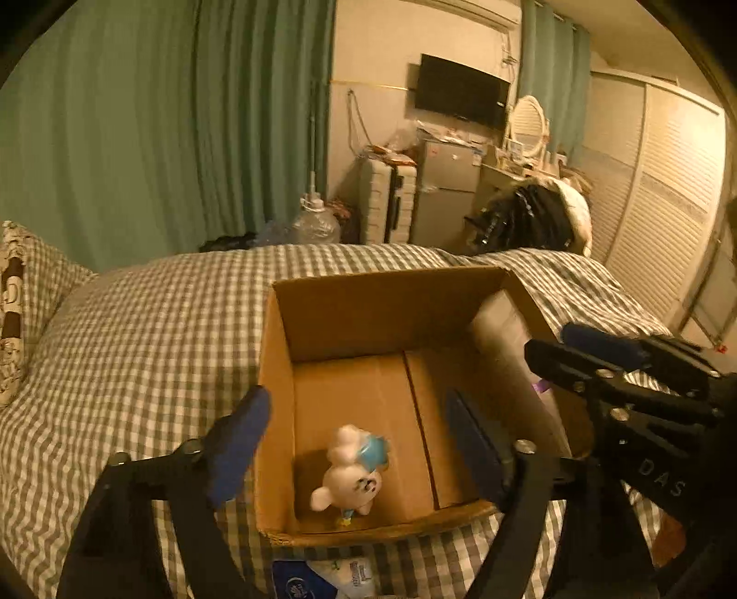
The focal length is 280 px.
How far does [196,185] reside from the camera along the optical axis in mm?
1547

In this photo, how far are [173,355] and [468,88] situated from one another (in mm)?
2137

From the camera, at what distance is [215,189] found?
5.386ft

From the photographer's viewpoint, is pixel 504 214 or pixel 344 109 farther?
pixel 344 109

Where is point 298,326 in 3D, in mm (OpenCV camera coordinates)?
(-52, 10, 244)

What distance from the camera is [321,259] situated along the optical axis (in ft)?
1.369

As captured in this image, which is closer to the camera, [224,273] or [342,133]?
[224,273]

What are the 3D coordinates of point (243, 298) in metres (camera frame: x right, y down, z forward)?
(-0.148, -0.022, 0.346)

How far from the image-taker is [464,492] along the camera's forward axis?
194 mm

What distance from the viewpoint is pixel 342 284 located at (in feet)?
0.724

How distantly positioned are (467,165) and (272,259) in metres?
1.536

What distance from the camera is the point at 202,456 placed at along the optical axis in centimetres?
6.5

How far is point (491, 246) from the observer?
1.069 metres

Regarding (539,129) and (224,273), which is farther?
(539,129)

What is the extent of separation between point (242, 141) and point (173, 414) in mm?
1877

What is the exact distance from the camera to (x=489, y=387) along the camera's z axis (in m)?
0.262

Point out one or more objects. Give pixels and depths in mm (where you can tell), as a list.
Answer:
- blue star [374,453]: 182 mm
- open cardboard box [378,314]: 248 mm
- checked cover [138,346]: 278 mm
- purple band [542,386]

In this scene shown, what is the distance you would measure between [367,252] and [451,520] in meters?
0.394
